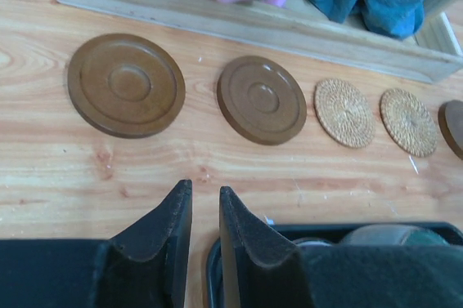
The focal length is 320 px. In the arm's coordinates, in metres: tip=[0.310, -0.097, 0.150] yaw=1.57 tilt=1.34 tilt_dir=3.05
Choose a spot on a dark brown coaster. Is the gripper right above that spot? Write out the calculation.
Dark brown coaster: at (125, 82)
Where the gripper would land: (146, 240)
Offset right in the image ≈ -0.037 m
Offset up in the image ≈ 0.141 m
Image right, in the arm's axes = (cos(yaw), sin(yaw)) = (cos(1.57), sin(1.57)) = (0.001, 1.000)
Image up, in the arm's axes = (-sin(yaw), cos(yaw)) = (-1.000, 0.001)
Move = offset right · image right + offset up · image up = -0.037 · (0.001, 1.000) + 0.141 · (-1.000, 0.001) = (-0.141, -0.037) m
New position = tip + move = (0.310, -0.097) + (-0.141, -0.037) = (0.169, -0.134) m
Length of the move = √((-0.141)² + (-0.037)²) = 0.146 m
Lined up (within 0.02 m)? 0.146 ≥ 0.02, so no
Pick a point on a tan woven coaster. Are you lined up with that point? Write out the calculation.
Tan woven coaster: at (343, 112)
Where the gripper would land: (146, 240)
Offset right in the image ≈ 0.232 m
Offset up in the image ≈ 0.176 m
Image right, in the arm's axes = (cos(yaw), sin(yaw)) = (cos(1.57), sin(1.57)) = (0.001, 1.000)
Image up, in the arm's axes = (-sin(yaw), cos(yaw)) = (-1.000, 0.001)
Move = offset right · image right + offset up · image up = 0.232 · (0.001, 1.000) + 0.176 · (-1.000, 0.001) = (-0.176, 0.232) m
New position = tip + move = (0.310, -0.097) + (-0.176, 0.232) = (0.134, 0.135) m
Length of the move = √((-0.176)² + 0.232²) = 0.291 m
Lined up (within 0.02 m)? 0.291 ≥ 0.02, so no
